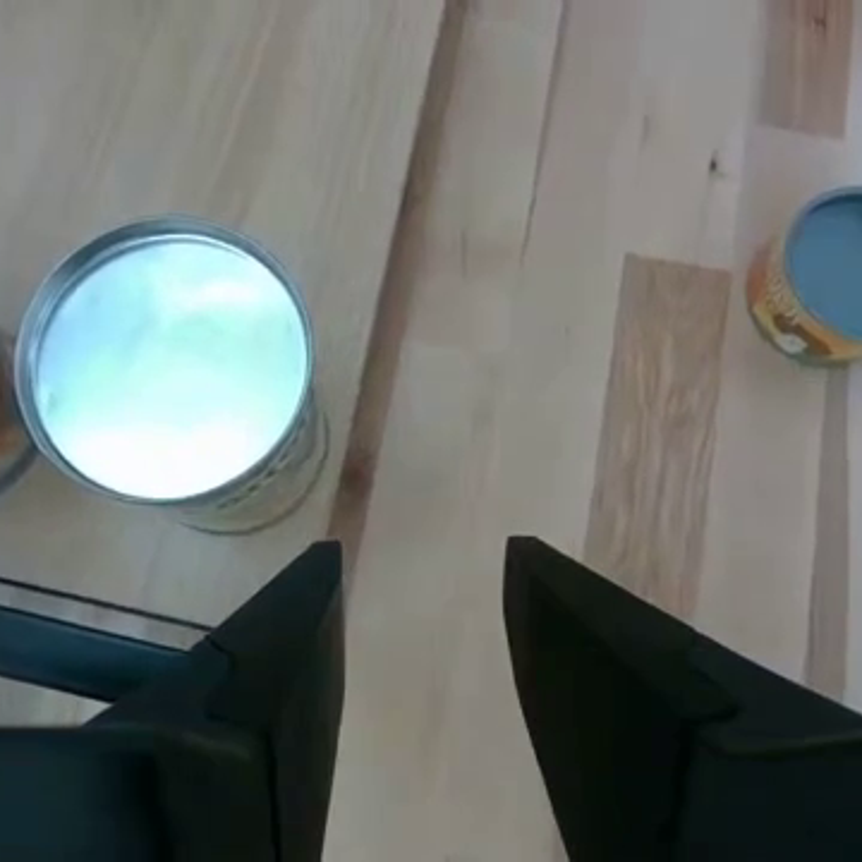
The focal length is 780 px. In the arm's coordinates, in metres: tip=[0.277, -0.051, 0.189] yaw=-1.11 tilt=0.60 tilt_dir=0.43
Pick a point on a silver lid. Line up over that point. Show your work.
Silver lid: at (166, 343)
Going straight down, the gripper lands at: (370, 613)
Error right in the image ≈ -0.052 m
Error up in the image ≈ 0.057 m
Image right, in the arm's axes = (cos(yaw), sin(yaw)) = (cos(-1.11), sin(-1.11)) = (0.445, -0.896)
Image up, in the arm's axes = (-sin(yaw), cos(yaw)) = (0.896, 0.445)
Move = error right × image right + error up × image up = -0.052 × (0.445, -0.896) + 0.057 × (0.896, 0.445) = (0.028, 0.072) m
Goal = tip + move = (0.277, -0.051) + (0.028, 0.072) = (0.305, 0.021) m
Length of the move = √(0.028² + 0.072²) = 0.077 m
Already lined up (within 0.02 m)? 0.077 ≥ 0.02, so no
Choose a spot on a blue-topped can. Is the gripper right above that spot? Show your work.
Blue-topped can: at (853, 274)
Going straight down, the gripper lands at: (370, 613)
Error right in the image ≈ 0.191 m
Error up in the image ≈ 0.130 m
Image right, in the arm's axes = (cos(yaw), sin(yaw)) = (cos(-1.11), sin(-1.11)) = (0.445, -0.896)
Image up, in the arm's axes = (-sin(yaw), cos(yaw)) = (0.896, 0.445)
Move = error right × image right + error up × image up = 0.191 × (0.445, -0.896) + 0.130 × (0.896, 0.445) = (0.201, -0.113) m
Goal = tip + move = (0.277, -0.051) + (0.201, -0.113) = (0.478, -0.164) m
Length of the move = √(0.201² + (-0.113)²) = 0.231 m
Lined up (within 0.02 m)? 0.231 ≥ 0.02, so no
